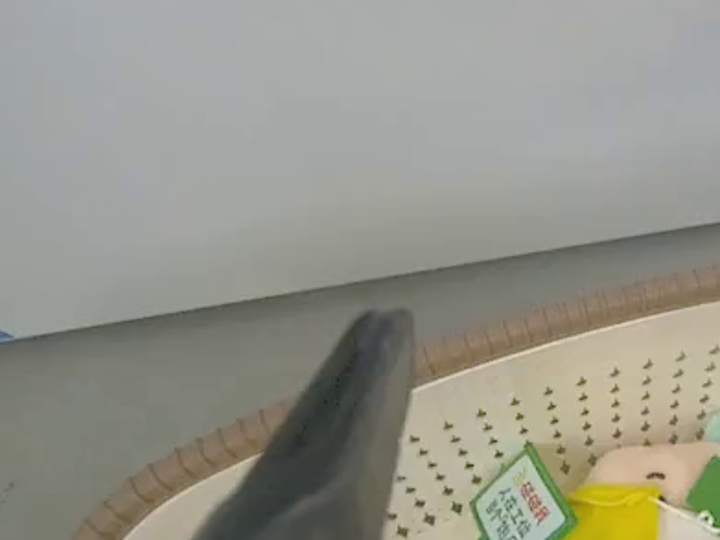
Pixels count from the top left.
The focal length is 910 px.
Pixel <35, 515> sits 19in from the camera.
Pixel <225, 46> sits 11in from the camera.
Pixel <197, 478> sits 12in from the camera.
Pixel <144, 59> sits 11in from the camera.
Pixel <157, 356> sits 19in from the camera.
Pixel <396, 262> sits 17in from the camera.
